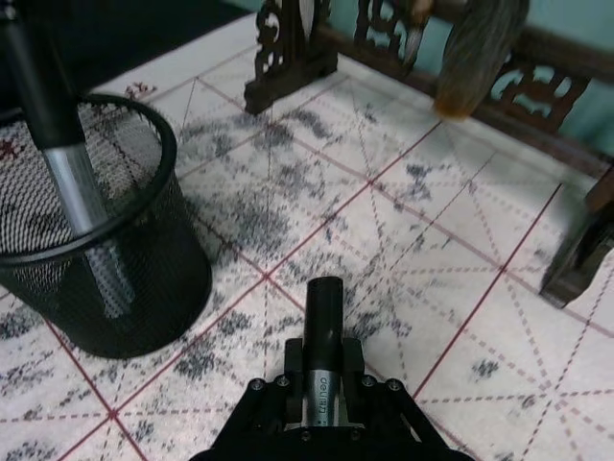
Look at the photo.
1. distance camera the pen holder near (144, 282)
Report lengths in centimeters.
~15.4 centimeters.
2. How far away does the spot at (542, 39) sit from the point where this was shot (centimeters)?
~18.2 centimeters.
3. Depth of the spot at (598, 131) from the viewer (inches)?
~10.9 inches.
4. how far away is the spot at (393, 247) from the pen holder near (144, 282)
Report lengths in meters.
~0.143 meters.
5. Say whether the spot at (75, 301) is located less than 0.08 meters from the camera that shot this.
Nope.
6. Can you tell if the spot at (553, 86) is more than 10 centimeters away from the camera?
Yep.
